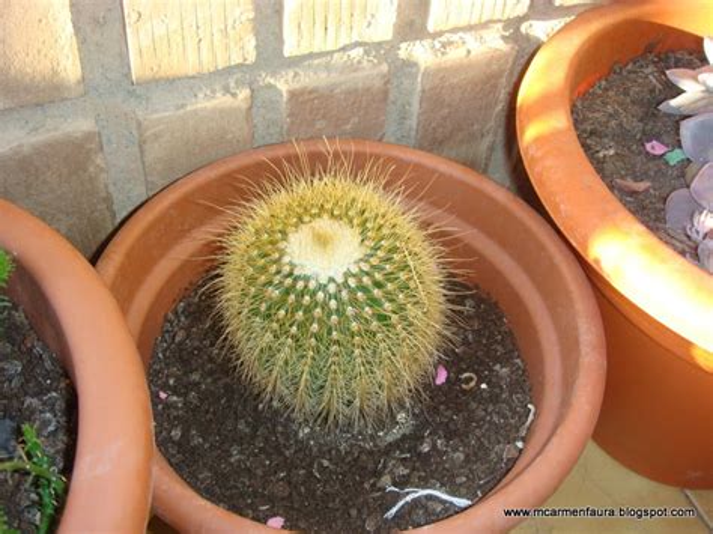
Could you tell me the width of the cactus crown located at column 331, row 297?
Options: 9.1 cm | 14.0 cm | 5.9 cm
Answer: 14.0 cm
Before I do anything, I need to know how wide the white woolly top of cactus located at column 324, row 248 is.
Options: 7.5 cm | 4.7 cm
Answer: 4.7 cm
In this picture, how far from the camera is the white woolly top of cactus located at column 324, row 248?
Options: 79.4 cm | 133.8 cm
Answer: 79.4 cm
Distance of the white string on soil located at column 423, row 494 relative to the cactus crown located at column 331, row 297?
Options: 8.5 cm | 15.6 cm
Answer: 15.6 cm
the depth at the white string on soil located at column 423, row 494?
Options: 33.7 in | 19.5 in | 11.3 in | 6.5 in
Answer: 33.7 in
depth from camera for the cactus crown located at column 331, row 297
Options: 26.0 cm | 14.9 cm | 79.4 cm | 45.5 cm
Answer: 79.4 cm
